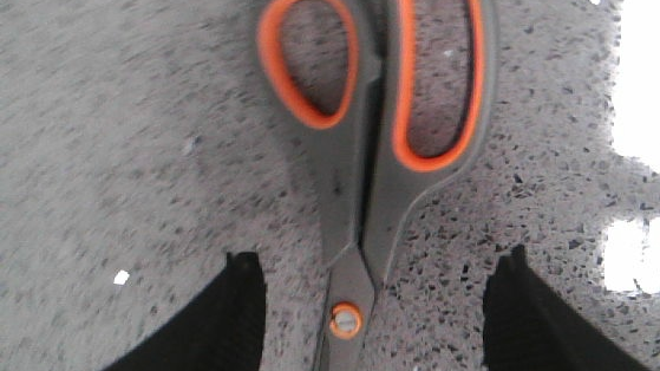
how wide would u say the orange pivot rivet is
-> 0.010 m
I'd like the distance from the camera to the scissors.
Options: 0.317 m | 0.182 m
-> 0.182 m
